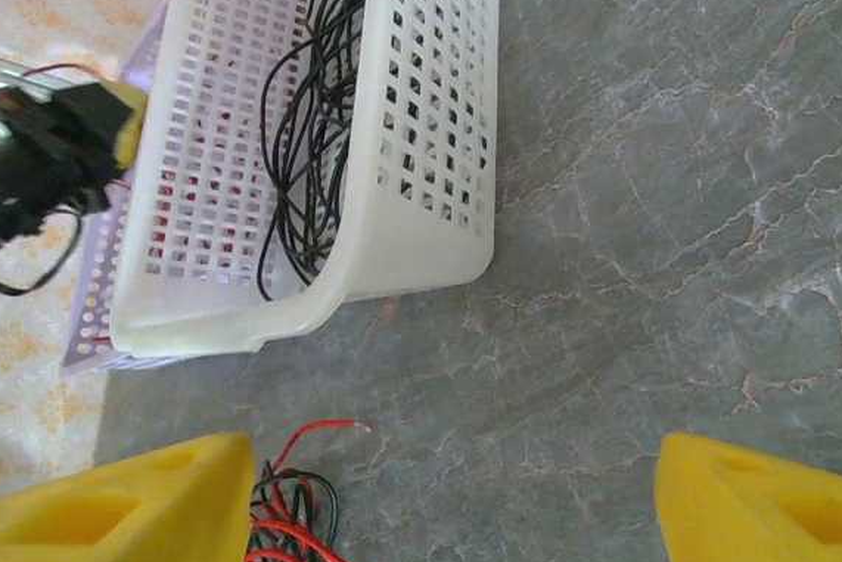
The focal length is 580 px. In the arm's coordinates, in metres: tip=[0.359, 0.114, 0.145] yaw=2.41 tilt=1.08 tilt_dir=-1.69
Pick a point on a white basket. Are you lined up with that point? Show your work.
White basket: pixel (434, 117)
Going straight down, the gripper lands at: (758, 457)
Error right in the image ≈ -0.074 m
Error up in the image ≈ 0.124 m
Image right, in the arm's axes = (cos(yaw), sin(yaw)) = (cos(2.41), sin(2.41)) = (-0.744, 0.668)
Image up, in the arm's axes = (-sin(yaw), cos(yaw)) = (-0.668, -0.744)
Move = error right × image right + error up × image up = -0.074 × (-0.744, 0.668) + 0.124 × (-0.668, -0.744) = (-0.028, -0.142) m
New position = tip + move = (0.359, 0.114) + (-0.028, -0.142) = (0.331, -0.028) m
Distance to move = √((-0.028)² + (-0.142)²) = 0.145 m
Lined up (within 0.02 m)? 0.145 ≥ 0.02, so no
